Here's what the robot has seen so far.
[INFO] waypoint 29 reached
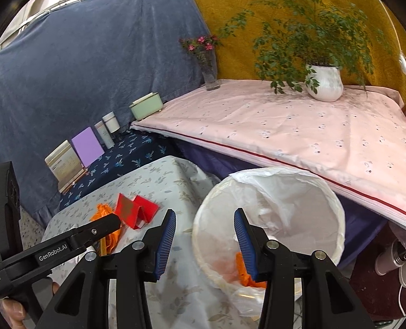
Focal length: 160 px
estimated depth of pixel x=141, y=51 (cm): 81
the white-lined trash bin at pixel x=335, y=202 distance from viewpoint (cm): 19
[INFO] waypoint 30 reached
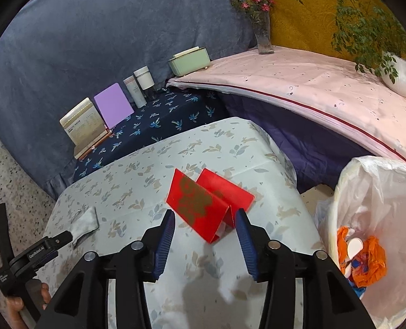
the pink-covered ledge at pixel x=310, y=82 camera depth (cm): 31
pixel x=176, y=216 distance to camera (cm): 20
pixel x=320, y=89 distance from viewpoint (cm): 25
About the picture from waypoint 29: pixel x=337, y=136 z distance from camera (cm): 27
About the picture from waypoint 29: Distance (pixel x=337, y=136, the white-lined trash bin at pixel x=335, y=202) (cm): 18
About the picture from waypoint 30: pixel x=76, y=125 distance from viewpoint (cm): 63
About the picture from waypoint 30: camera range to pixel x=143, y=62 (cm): 70
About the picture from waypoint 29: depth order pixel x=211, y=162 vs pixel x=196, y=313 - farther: pixel x=211, y=162
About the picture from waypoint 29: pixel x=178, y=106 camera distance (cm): 85
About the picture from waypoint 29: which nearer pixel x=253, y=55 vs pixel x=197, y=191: pixel x=197, y=191
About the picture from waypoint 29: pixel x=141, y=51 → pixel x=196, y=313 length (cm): 118
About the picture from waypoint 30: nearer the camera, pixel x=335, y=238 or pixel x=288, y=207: pixel x=335, y=238
